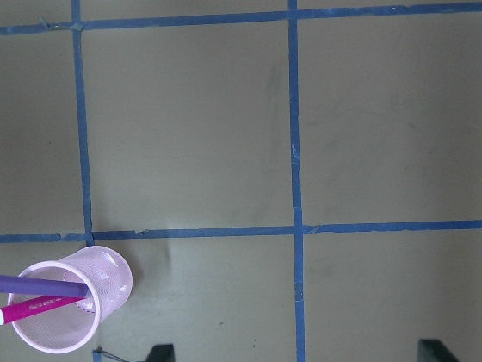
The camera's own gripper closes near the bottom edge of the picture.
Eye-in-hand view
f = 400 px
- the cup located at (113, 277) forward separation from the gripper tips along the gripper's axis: 26.8cm
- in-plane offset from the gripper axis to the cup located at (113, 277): 17.6cm left, 4.9cm down
